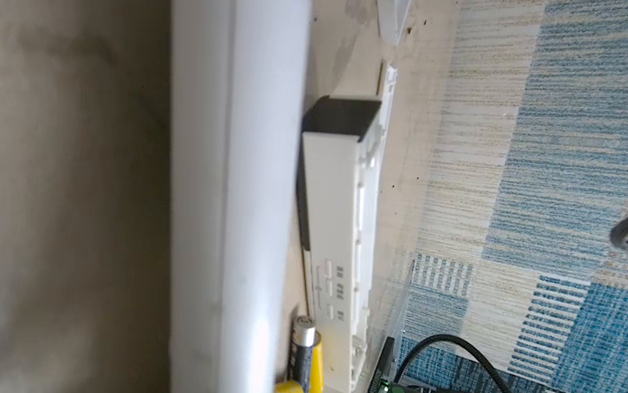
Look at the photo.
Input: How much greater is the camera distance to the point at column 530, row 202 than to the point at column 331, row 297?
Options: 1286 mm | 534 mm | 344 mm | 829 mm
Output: 534 mm
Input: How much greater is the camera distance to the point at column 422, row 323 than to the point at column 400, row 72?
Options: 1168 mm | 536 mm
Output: 536 mm
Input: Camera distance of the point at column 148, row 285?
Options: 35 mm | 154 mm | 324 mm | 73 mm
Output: 73 mm
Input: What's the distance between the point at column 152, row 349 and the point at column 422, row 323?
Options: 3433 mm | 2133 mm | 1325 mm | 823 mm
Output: 823 mm
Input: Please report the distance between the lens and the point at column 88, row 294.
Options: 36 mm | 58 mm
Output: 58 mm
